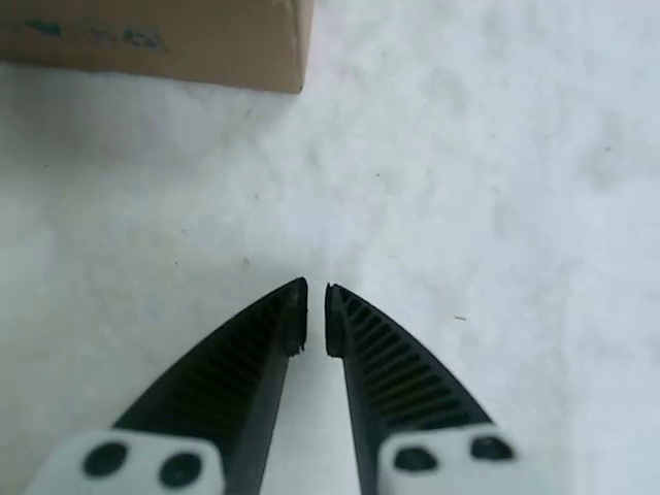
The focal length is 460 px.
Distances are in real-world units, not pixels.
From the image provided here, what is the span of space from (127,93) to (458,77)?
0.314 feet

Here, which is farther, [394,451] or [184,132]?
[184,132]

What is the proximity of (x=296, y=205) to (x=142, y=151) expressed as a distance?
47 mm

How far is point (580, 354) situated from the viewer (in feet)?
0.439

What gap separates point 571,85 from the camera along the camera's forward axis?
13.6 centimetres

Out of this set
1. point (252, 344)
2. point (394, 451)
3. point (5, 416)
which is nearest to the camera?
point (394, 451)

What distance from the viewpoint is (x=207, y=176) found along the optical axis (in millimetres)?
135

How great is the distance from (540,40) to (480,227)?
0.189 feet

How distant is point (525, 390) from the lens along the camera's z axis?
13.3 cm

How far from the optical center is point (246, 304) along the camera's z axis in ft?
0.439

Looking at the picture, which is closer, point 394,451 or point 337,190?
point 394,451

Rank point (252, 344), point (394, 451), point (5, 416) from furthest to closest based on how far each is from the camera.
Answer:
point (5, 416) > point (252, 344) > point (394, 451)

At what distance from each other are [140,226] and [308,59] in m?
0.068

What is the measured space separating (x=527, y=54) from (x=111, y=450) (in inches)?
5.55

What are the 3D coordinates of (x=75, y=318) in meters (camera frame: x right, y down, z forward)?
(-0.074, 0.020, 0.131)

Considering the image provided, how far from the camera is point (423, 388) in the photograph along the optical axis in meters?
0.092

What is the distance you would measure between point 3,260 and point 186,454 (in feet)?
0.314

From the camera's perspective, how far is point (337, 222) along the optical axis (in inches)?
5.27

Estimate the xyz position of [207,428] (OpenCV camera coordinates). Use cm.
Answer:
(-2.3, 3.1, 8.1)

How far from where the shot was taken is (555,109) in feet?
0.446

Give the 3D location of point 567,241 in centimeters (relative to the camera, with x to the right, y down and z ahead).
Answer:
(6.5, -0.2, 13.5)

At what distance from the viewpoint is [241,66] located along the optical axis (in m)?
0.121
